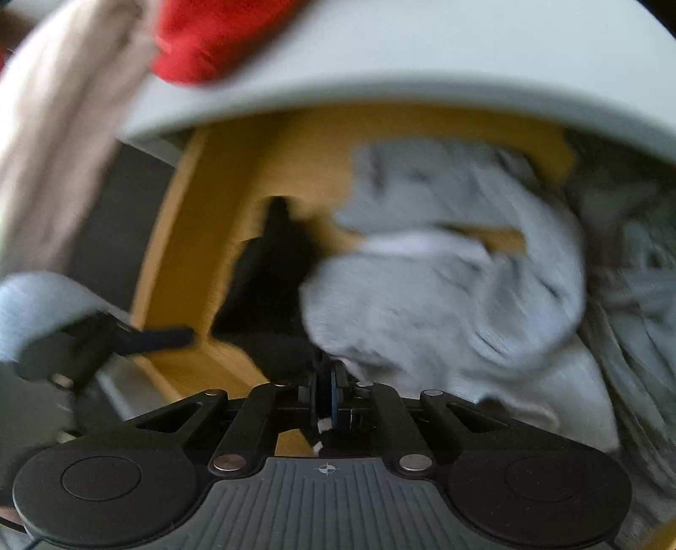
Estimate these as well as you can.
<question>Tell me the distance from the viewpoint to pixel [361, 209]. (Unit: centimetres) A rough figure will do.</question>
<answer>22</answer>
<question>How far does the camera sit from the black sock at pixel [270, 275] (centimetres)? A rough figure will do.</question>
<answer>25</answer>
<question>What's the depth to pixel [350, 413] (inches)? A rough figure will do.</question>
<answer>4</answer>
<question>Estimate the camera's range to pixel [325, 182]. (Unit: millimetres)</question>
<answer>256</answer>
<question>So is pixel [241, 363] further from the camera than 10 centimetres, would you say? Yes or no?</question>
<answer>yes</answer>
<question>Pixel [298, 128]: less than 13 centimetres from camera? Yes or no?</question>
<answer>no</answer>
